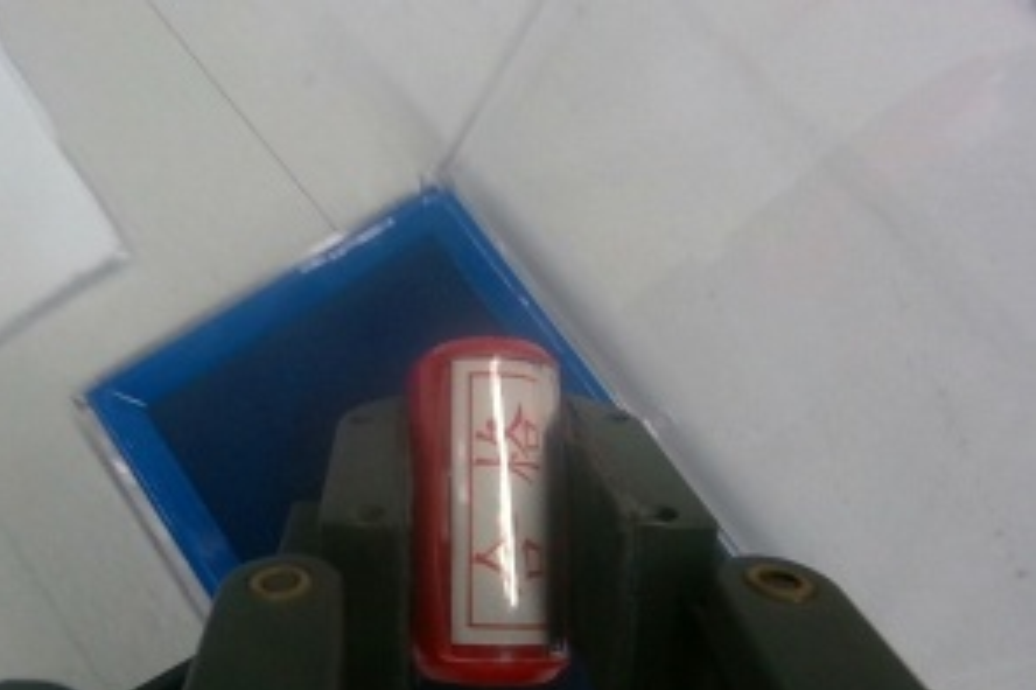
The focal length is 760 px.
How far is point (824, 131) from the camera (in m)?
0.185
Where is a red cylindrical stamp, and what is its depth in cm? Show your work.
Location: (484, 383)
Edges: (481, 341), (490, 684)
Size in pixels = sqrt((490 - 481)**2 + (684 - 341)**2) = 343 px
True size ~ 4.1 cm
Distance = focal length * true size / size in pixels = 760 * 4.1 / 343 = 9.1 cm
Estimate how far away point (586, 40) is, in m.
0.188
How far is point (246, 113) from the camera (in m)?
0.177
